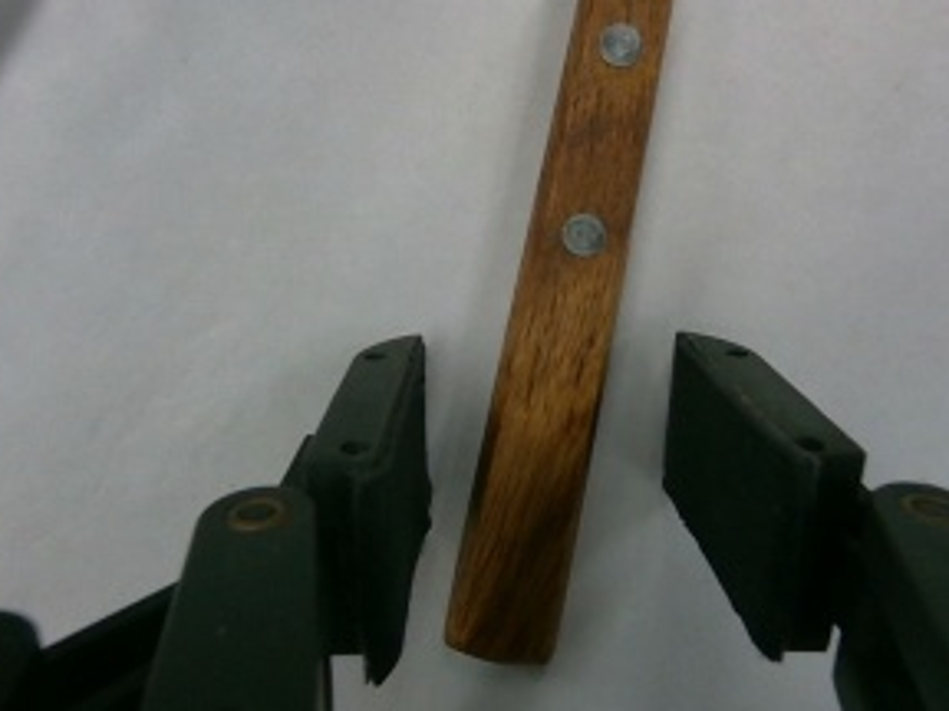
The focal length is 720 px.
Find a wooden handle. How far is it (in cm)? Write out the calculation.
Position in the image: (542, 422)
Edge pixels: (512, 309), (609, 328)
Apparent size = sqrt((609 - 512)**2 + (328 - 309)**2) = 99 px
Physical size ~ 1.4 cm
Distance from the camera = focal length * physical size / apparent size = 720 * 1.4 / 99 = 10.2 cm
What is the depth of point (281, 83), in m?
0.111
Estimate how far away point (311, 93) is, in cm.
11.1
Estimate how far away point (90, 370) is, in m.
0.109
